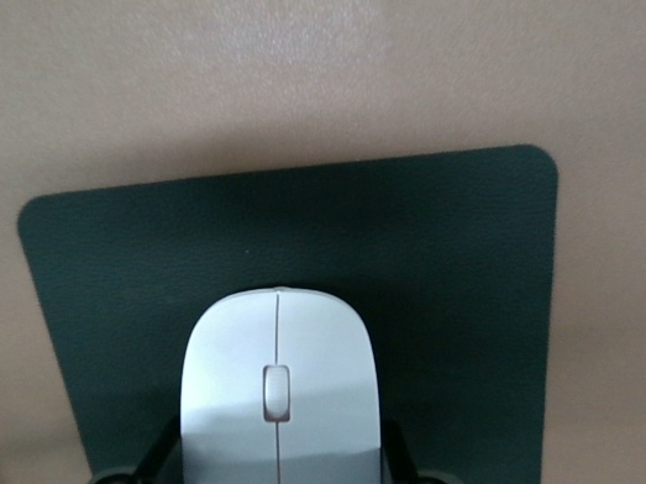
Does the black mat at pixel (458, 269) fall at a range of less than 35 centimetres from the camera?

yes

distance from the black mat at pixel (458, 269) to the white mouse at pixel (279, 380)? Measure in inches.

2.5 inches

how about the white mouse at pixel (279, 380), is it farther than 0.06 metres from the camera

yes

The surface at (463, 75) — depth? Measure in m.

0.137 metres

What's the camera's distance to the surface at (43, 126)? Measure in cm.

13.6 centimetres

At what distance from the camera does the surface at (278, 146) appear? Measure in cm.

14.0 centimetres

